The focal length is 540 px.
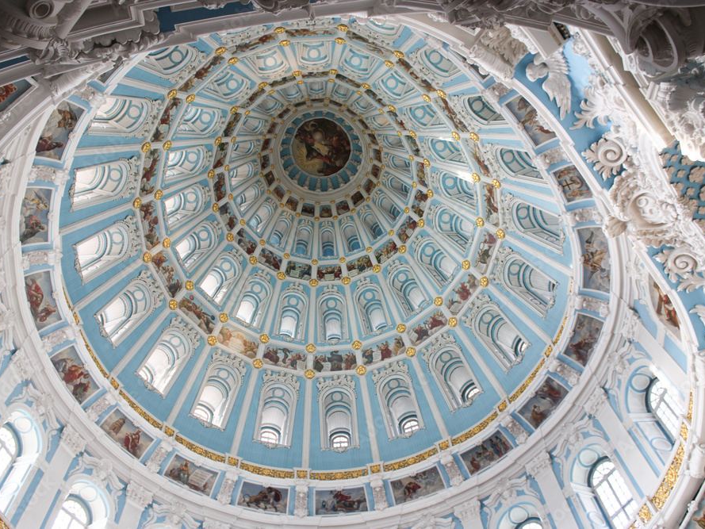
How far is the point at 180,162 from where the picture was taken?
27.0 m

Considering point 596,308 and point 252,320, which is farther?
point 252,320

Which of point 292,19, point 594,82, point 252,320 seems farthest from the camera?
point 252,320

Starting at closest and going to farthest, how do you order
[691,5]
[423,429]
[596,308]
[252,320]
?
[691,5] → [596,308] → [423,429] → [252,320]

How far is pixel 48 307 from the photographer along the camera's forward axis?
18.6 m

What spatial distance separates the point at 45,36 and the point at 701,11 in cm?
831

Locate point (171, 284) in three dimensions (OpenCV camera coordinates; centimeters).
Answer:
(-866, 95, 2585)

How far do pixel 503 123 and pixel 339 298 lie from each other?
15.2 metres

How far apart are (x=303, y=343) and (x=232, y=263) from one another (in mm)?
6044

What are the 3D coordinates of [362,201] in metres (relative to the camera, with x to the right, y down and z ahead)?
(0.65, -4.07, 34.97)

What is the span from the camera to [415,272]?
97.9 feet

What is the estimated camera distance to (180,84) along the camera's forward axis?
71.9ft

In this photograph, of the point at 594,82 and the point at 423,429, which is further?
the point at 423,429

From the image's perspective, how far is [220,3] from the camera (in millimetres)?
7570

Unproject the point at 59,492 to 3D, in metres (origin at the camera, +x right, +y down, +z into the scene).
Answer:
(-9.18, 7.14, 16.83)

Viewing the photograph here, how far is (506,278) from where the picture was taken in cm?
2509

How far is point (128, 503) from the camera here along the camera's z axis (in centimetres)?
1892

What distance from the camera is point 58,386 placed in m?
18.3

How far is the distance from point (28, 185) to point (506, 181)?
683 inches

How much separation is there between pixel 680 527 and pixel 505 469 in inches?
286

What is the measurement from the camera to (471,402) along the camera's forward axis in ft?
78.5

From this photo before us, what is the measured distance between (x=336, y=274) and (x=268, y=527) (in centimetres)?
1478

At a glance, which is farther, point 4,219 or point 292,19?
point 4,219
